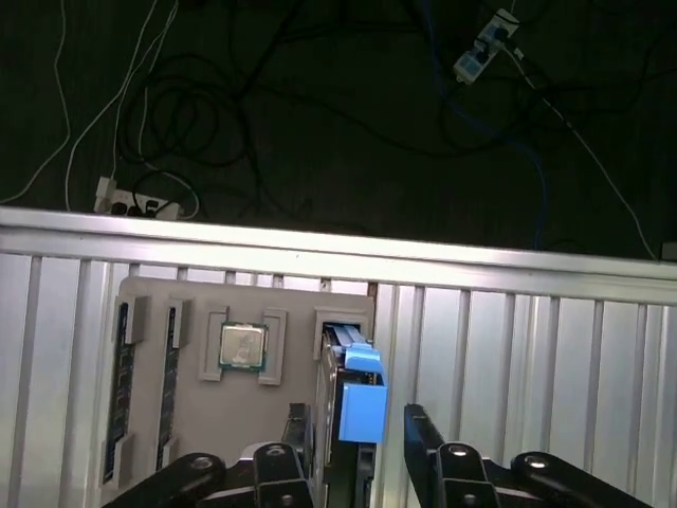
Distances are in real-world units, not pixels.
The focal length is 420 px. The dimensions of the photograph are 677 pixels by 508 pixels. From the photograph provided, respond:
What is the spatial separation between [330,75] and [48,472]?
1116mm

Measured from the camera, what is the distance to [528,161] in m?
1.206

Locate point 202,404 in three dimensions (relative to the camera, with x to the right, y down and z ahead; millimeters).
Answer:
(-110, 118, 337)

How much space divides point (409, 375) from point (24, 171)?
4.253 ft

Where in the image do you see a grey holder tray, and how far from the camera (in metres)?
(302, 365), 0.340 metres

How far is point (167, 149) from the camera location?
1.176 meters

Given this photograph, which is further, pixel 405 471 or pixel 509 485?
pixel 405 471

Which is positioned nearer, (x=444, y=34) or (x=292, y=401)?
(x=292, y=401)

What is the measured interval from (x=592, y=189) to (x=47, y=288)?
52.61 inches

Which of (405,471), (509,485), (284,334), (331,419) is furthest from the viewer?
(405,471)

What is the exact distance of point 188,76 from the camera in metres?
1.180

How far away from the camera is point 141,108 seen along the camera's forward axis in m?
1.180

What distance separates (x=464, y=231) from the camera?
119.5cm

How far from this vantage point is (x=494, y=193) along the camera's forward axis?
120.1 centimetres

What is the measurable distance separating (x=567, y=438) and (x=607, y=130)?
1.173m

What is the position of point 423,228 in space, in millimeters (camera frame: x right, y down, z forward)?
(241, -89, 1189)

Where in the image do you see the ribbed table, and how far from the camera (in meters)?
(508, 350), 0.357 meters

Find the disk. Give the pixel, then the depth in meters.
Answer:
(359,402), 0.192 meters

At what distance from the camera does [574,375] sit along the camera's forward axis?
14.14 inches

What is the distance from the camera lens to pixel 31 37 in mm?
1183
